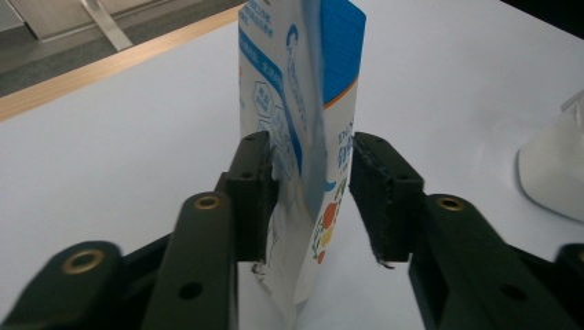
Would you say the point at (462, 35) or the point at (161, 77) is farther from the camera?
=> the point at (462, 35)
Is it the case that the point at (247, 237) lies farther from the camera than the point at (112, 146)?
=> no
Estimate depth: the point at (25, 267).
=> 19.5 cm
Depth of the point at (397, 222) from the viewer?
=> 8.1 cm
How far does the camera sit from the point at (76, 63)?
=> 122.6 cm
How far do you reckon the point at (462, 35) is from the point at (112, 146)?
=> 42.1 cm
